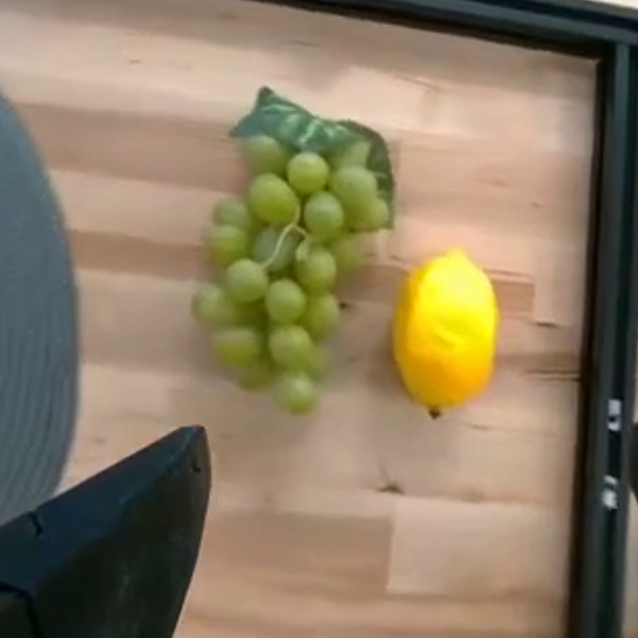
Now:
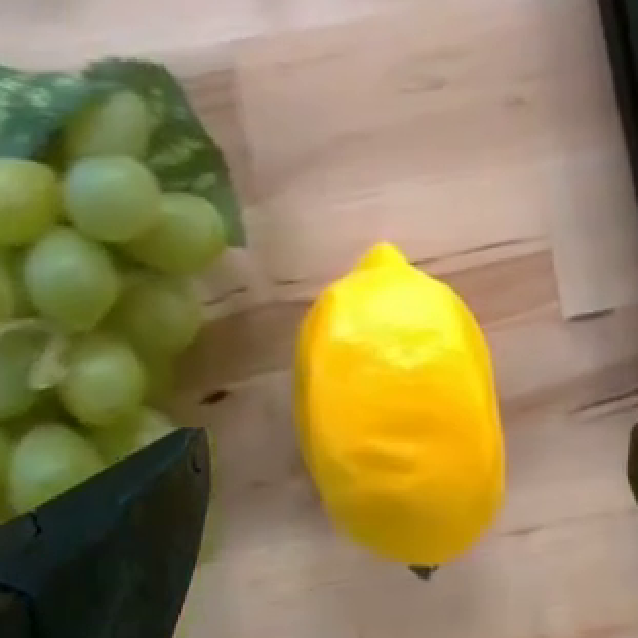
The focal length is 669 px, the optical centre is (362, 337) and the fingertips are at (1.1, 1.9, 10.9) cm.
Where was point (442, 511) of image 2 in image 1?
[459, 375]
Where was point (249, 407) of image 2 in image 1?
[359, 316]
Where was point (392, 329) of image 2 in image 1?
[460, 284]
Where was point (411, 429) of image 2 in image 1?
[459, 330]
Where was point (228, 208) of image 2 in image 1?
[391, 209]
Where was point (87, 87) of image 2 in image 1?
[349, 133]
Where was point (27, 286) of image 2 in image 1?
[304, 213]
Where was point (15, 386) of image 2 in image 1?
[288, 254]
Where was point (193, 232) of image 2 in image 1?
[377, 214]
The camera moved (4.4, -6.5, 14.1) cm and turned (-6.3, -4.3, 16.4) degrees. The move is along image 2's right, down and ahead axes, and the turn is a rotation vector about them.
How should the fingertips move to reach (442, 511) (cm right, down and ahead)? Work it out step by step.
Match in image 1: (459, 375)
Lens distortion: small
Without the rotation = (459, 375) rotated by (6.3, 4.3, -16.4) degrees = (507, 266)
Parallax in y = 266 - 511 = -245 px
Pixels from centre = 266 - 337 = -71 px
Depth = (focal length * move down - pixels from centre * move ahead) / parallax = (669 * (-6.5) - (-71) * 14.1) / (-245) = (-4348.5 - (-1001.1)) / (-245) = -3347.4 / (-245) = 13.7 cm
Right of the camera = (x - centre x) * depth / focal length = (442 - 362) * 13.7 / 669 = 1.6 cm
Down from the camera = (y - centre y) * depth / focal length = (511 - 337) * 13.7 / 669 = 3.6 cm
From the fingertips = (right, down, depth) - fingertips = (1.6, 3.6, 13.7) - (1.1, 1.9, 10.9) = (0.5, 1.7, 2.8) cm
Between the fingers? no
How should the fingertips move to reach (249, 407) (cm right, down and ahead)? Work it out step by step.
Match in image 1: (359, 316)
Lens distortion: small
Without the rotation = (359, 316) rotated by (6.3, 4.3, -16.4) degrees = (392, 237)
Parallax in y = 237 - 407 = -170 px
Pixels from centre = 237 - 337 = -100 px
Depth = (focal length * move down - pixels from centre * move ahead) / parallax = (669 * (-6.5) - (-100) * 14.1) / (-170) = (-4348.5 - (-1410)) / (-170) = -2938.5 / (-170) = 17.3 cm
Right of the camera = (x - centre x) * depth / focal length = (249 - 362) * 17.3 / 669 = -2.9 cm
Down from the camera = (y - centre y) * depth / focal length = (407 - 337) * 17.3 / 669 = 1.8 cm
From the fingertips = (right, down, depth) - fingertips = (-2.9, 1.8, 17.3) - (1.1, 1.9, 10.9) = (-4.0, -0.1, 6.4) cm
Between the fingers? no
